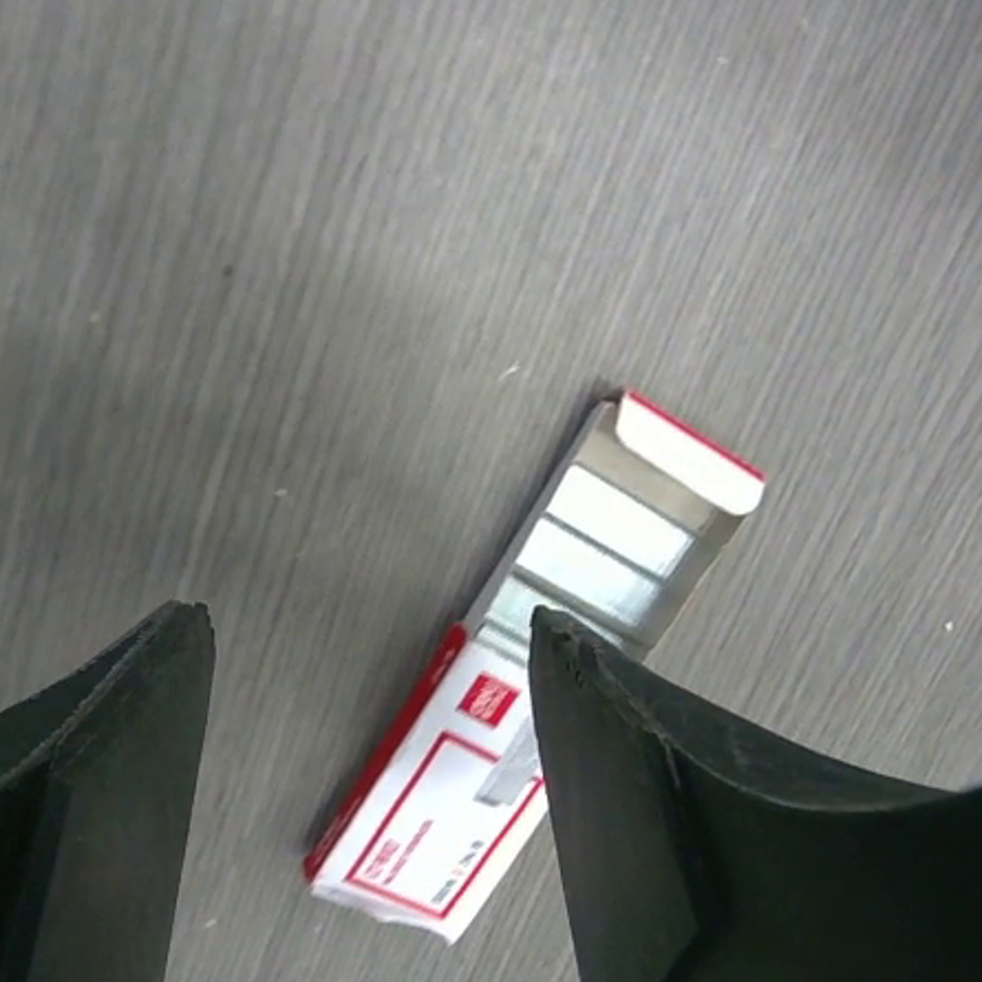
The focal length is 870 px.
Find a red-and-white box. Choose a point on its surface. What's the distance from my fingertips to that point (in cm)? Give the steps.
Where the fingertips would meet: pixel (366, 623), depth ≈ 14.9 cm
Red-and-white box: pixel (641, 502), depth ≈ 18.3 cm
Forward = object depth − fingertip depth = 18.3 − 14.9 = 3.4 cm
Right of the fingertips ≈ 5.7 cm
Down from the fingertips ≈ -2.1 cm
Total distance = √(forward² + right² + down²) = √(3.4² + 5.7² + (-2.1)²) = 7.0 cm
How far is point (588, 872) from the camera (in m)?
0.109
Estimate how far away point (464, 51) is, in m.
0.159
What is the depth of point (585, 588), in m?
0.185
